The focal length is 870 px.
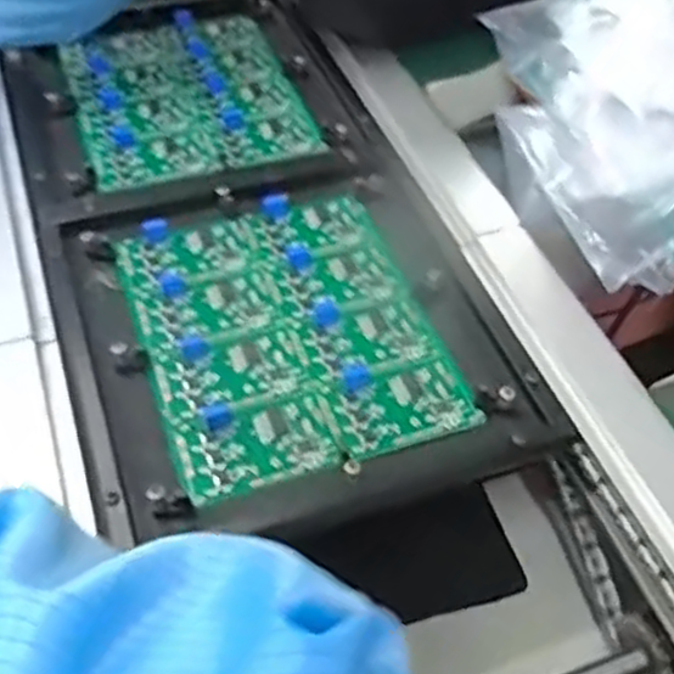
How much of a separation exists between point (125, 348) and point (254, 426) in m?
0.08

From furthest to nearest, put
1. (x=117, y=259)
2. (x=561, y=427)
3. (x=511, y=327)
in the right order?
(x=117, y=259) > (x=511, y=327) > (x=561, y=427)

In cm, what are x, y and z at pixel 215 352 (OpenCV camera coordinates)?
(-6.6, 0.9, 49.5)

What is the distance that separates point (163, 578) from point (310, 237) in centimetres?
35.5

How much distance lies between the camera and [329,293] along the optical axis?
1.728 feet

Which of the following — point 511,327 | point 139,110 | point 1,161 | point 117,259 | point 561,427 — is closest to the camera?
point 561,427

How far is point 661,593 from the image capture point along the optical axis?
0.39m

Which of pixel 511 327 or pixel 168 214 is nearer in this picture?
pixel 511 327

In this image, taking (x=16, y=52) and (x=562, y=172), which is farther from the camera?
(x=16, y=52)

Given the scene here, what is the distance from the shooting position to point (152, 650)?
0.22 metres

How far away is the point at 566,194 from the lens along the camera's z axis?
1.797 feet

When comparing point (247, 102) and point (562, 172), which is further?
point (247, 102)

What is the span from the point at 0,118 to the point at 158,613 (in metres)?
0.52

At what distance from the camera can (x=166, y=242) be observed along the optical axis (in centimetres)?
56.0

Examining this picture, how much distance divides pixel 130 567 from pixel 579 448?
281 millimetres

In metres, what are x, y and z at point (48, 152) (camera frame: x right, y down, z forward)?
(-0.193, -0.123, 0.623)

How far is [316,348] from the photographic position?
495 mm

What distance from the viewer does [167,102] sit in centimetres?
68.4

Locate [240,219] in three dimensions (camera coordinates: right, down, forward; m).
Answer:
(-0.061, -0.075, 0.577)

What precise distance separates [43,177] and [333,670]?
480 millimetres

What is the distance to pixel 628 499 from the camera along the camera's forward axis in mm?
420

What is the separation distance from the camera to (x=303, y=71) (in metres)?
0.71

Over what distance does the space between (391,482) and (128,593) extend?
215 millimetres
